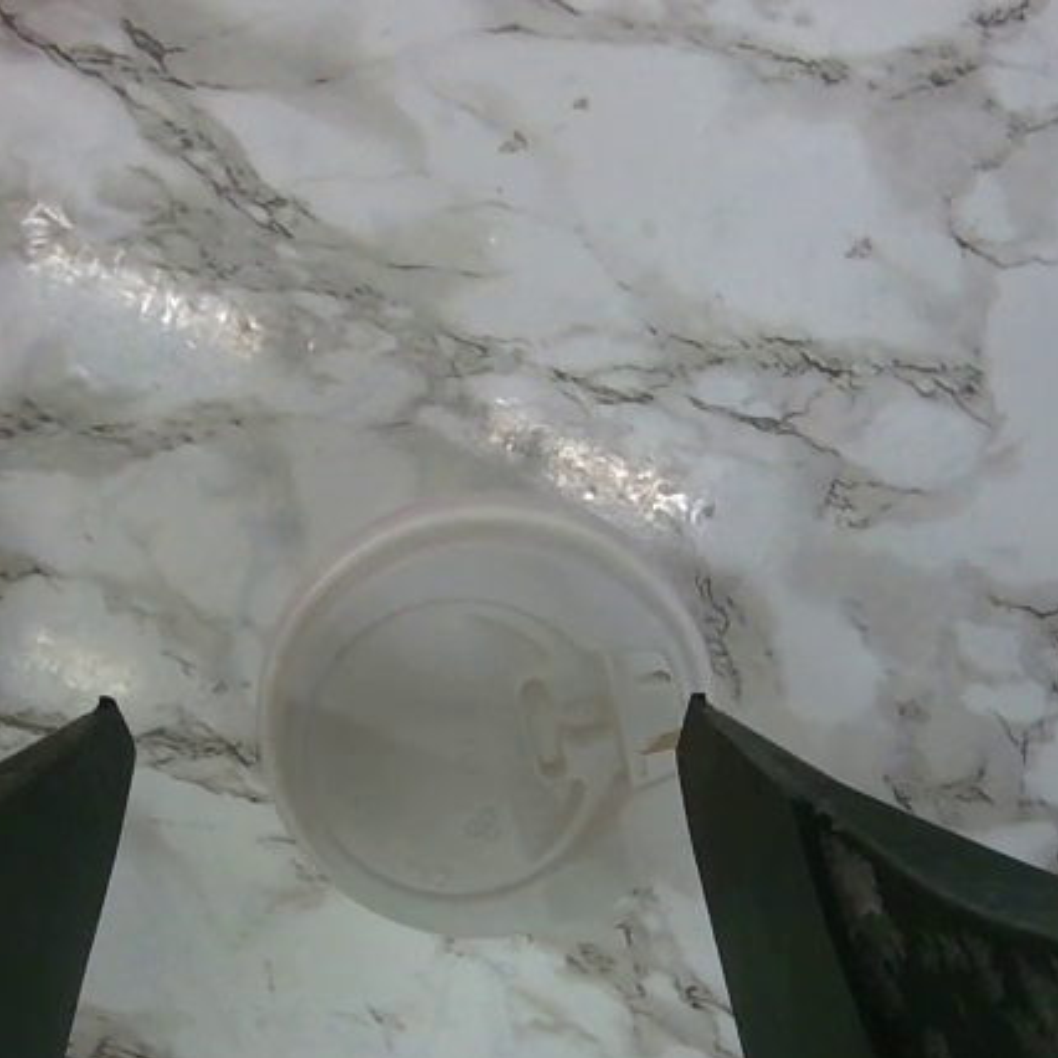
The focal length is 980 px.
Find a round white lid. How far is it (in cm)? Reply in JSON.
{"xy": [473, 723], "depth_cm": 18.1}
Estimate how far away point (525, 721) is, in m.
0.18
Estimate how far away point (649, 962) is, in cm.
32.0
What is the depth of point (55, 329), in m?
0.28
